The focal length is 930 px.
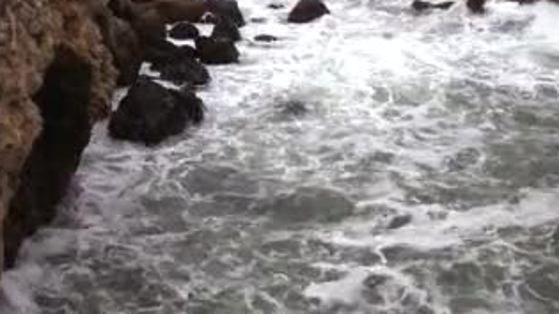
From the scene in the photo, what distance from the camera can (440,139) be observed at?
17.9m

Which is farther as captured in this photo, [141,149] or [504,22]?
[504,22]

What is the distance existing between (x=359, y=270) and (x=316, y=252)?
80 cm

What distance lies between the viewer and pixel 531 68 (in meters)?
21.7

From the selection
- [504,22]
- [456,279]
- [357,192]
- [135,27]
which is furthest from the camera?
[504,22]

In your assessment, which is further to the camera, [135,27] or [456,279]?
[135,27]

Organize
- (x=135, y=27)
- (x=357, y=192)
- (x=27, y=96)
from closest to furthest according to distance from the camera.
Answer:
(x=27, y=96) < (x=357, y=192) < (x=135, y=27)

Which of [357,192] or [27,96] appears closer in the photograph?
[27,96]

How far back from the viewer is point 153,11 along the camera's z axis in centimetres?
2134

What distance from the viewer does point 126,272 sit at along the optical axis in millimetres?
13373

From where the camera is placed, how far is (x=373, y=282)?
1327 cm

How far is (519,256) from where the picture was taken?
14013 millimetres

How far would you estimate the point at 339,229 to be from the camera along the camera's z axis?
1474cm

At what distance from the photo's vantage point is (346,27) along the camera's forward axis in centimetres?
2419

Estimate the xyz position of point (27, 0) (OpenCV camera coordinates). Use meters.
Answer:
(-3.33, -2.06, 12.15)

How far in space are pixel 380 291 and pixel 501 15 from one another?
14.2 m

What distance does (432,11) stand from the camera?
25.5 metres

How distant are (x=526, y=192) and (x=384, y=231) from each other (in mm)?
2911

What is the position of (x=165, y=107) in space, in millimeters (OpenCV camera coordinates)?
(-2185, -956, 17798)

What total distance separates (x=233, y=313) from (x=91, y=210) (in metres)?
3.65

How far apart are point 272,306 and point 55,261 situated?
10.7ft

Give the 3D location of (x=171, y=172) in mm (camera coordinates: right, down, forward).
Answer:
(-1919, 282, 16426)

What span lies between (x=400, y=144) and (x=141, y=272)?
6364 millimetres
